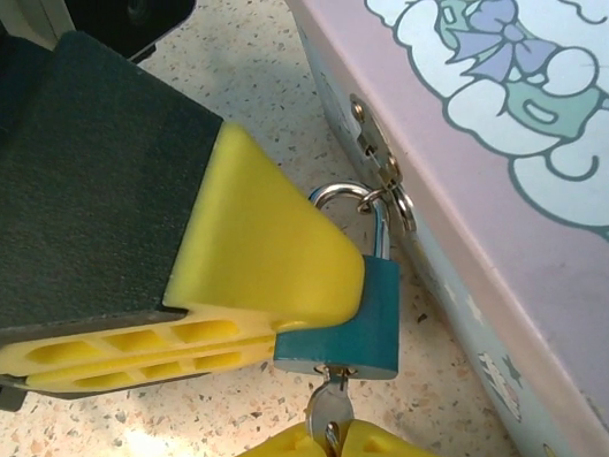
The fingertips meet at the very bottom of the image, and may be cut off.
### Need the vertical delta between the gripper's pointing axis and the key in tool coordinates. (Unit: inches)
0.4 in up

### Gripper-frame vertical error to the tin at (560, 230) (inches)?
2.0 in up

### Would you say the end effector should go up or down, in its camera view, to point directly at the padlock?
Up

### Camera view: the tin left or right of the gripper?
Right

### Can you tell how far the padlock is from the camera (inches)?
3.6 in

